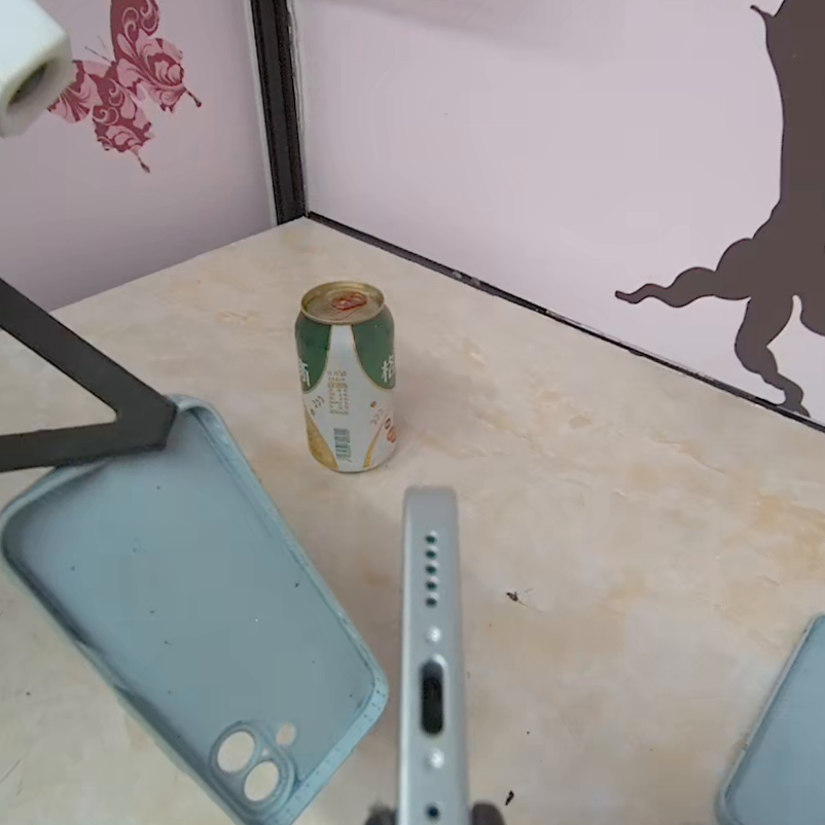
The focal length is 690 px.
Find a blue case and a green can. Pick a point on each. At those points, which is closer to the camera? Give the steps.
Blue case: pixel (821, 803), depth: about 32.5 cm
Green can: pixel (348, 319), depth: about 43.3 cm
Depths: 32.5 < 43.3
Closer: blue case
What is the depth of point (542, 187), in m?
0.671
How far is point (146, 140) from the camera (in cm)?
75.0
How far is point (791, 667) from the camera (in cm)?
38.2
